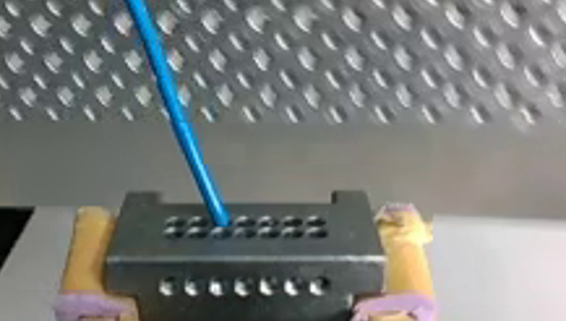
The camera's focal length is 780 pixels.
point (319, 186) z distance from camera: 14.9 inches
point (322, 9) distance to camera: 12.3 inches
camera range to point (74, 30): 13.4 inches
